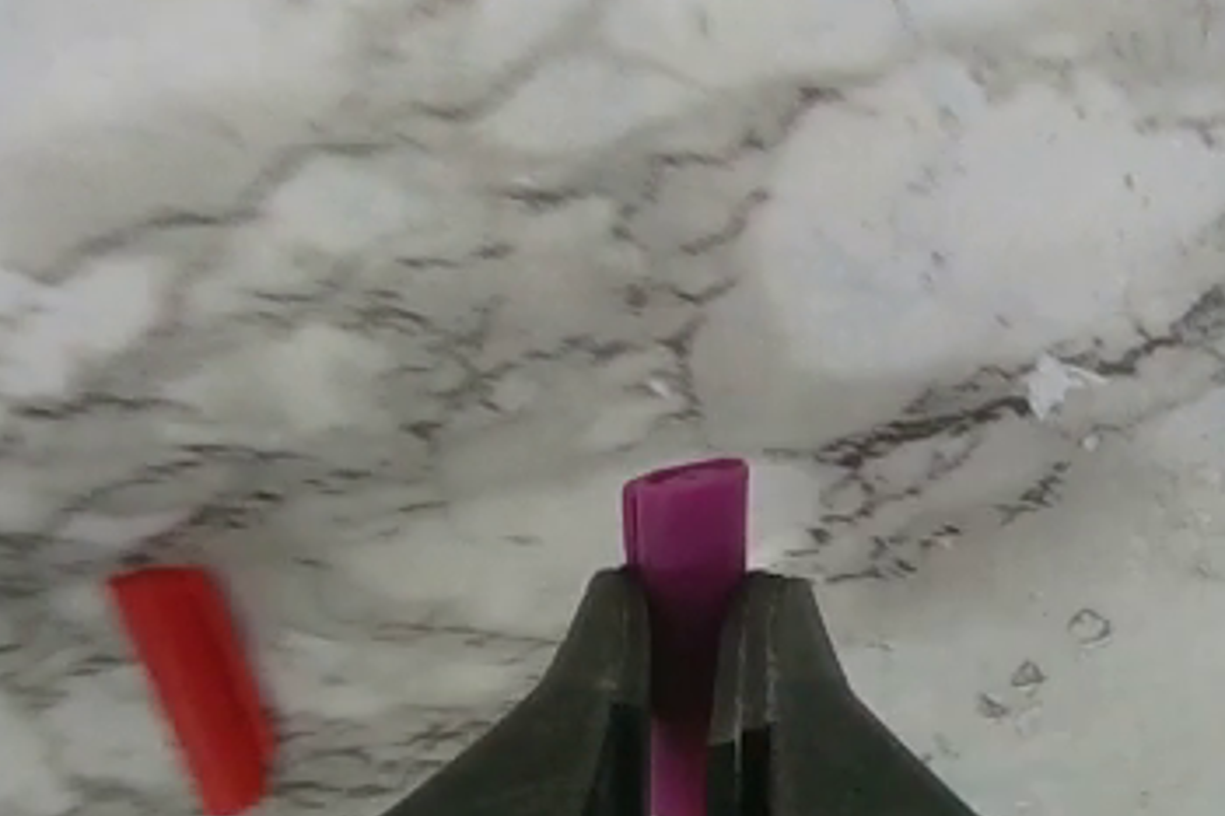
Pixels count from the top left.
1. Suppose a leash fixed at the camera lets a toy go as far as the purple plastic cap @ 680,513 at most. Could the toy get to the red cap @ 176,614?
No
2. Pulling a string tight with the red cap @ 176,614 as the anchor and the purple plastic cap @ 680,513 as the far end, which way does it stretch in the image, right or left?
Right
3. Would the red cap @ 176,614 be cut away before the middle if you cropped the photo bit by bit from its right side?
No
